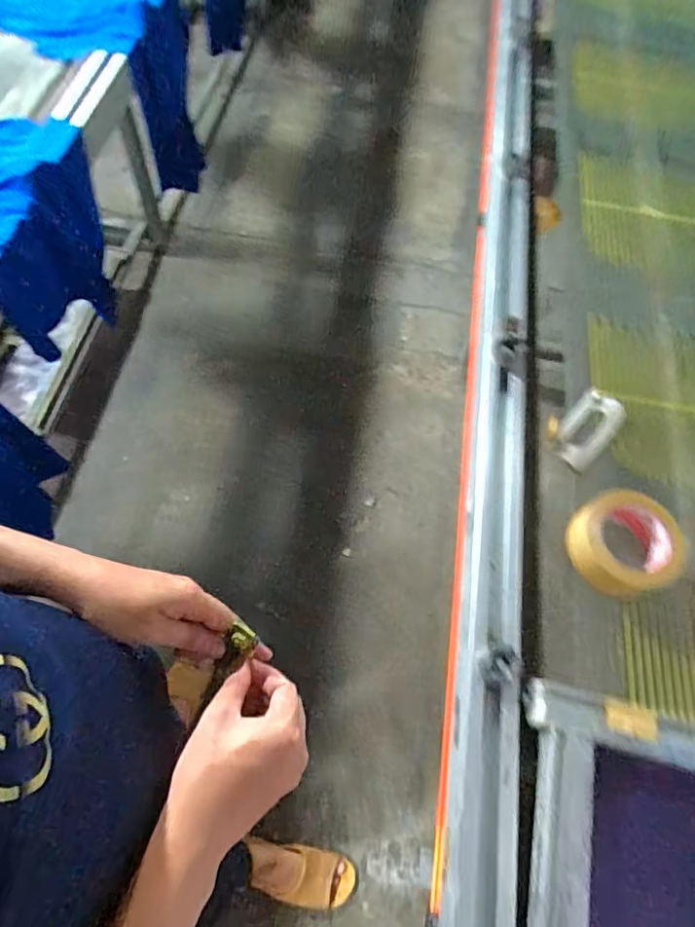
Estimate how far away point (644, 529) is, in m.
0.59
